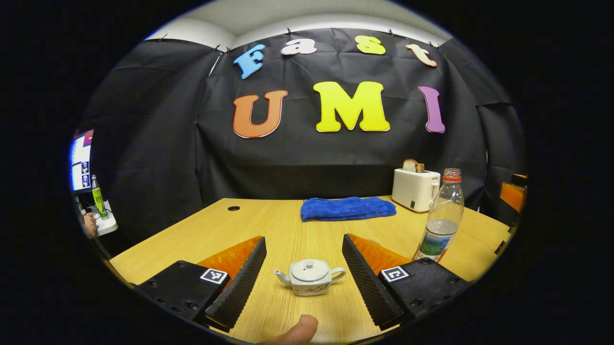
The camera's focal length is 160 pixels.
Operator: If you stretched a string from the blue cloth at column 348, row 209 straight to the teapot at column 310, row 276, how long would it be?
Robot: about 33.9 centimeters
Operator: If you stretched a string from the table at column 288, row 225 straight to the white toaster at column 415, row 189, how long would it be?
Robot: about 43.5 centimeters
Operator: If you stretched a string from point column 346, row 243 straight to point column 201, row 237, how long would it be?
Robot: about 37.1 centimeters
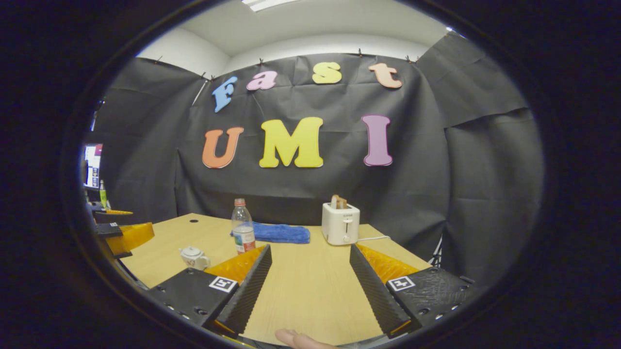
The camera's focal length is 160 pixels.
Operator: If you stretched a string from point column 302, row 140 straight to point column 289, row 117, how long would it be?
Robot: about 17.4 centimeters
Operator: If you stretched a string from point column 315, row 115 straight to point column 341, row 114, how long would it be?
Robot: about 13.8 centimeters
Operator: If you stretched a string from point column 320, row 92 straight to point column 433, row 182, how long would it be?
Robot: about 82.9 centimeters
